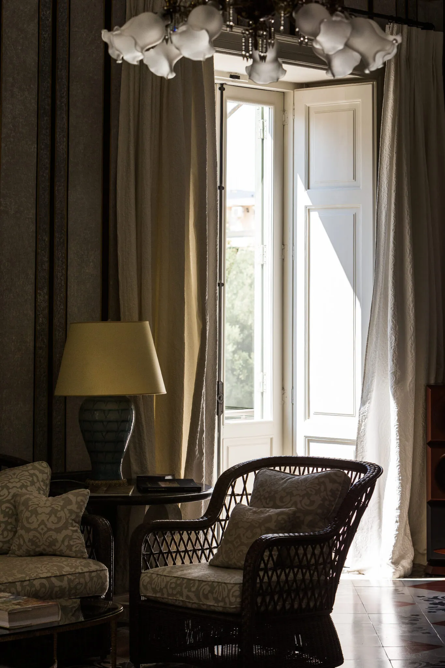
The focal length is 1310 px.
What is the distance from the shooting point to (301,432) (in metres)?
7.76

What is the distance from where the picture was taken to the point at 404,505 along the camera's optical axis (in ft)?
23.9

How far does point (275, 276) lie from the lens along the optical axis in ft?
25.8

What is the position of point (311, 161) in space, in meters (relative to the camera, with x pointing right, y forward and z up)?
(0.52, 7.75, 1.02)

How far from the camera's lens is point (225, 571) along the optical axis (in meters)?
4.68

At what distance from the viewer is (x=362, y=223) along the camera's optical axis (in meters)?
7.61

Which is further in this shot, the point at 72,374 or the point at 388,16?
the point at 388,16

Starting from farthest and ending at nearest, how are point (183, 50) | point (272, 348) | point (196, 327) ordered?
point (272, 348), point (196, 327), point (183, 50)

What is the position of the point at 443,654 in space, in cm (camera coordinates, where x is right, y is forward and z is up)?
(87, 520, -127)

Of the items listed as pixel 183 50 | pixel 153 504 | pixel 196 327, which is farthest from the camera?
pixel 196 327

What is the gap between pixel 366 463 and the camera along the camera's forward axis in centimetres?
516

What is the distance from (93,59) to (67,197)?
2.29ft

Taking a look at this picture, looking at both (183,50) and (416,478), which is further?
(416,478)

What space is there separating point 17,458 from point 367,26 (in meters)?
3.20

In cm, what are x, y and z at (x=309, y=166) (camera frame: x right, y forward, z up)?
(51, 775, 99)

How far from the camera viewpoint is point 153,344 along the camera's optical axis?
230 inches

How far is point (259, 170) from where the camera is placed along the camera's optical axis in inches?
311

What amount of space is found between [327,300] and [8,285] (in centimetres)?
239

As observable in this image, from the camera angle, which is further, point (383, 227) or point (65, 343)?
point (383, 227)

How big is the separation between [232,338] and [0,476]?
110 inches

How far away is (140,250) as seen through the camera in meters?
6.32

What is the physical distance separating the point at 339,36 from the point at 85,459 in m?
3.73

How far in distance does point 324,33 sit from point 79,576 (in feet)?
8.23
